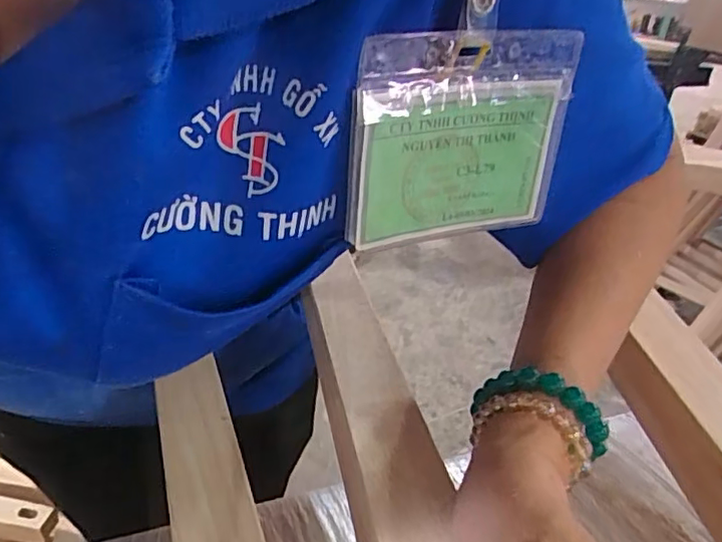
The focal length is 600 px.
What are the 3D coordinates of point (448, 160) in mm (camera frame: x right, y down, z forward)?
(35, -44, 238)

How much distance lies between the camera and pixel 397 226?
0.791 ft

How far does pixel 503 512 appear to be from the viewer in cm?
20.0

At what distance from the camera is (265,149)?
20.9 cm

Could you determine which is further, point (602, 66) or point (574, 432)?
point (602, 66)

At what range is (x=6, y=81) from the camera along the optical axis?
169mm

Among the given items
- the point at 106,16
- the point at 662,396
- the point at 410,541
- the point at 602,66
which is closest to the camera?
the point at 106,16

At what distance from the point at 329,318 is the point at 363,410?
7.0cm

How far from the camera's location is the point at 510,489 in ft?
0.68

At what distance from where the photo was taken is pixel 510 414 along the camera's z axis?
238 mm

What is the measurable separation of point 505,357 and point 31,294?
61.30 inches

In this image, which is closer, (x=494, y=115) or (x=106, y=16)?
(x=106, y=16)

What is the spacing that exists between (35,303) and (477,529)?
0.17 meters

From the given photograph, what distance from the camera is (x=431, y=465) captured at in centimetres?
25.4

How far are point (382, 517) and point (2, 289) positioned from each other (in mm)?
159

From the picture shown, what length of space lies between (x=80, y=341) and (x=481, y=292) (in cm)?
180.4

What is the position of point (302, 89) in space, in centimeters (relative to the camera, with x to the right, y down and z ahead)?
(-1.9, -6.0, 19.8)

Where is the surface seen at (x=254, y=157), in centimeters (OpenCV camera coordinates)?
(-3.8, -4.0, 21.1)

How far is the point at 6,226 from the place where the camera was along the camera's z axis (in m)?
0.19

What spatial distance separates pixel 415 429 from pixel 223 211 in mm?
130

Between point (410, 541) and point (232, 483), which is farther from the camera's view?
point (232, 483)

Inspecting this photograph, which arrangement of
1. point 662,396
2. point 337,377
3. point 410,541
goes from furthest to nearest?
point 662,396, point 337,377, point 410,541

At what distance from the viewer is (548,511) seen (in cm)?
20.0
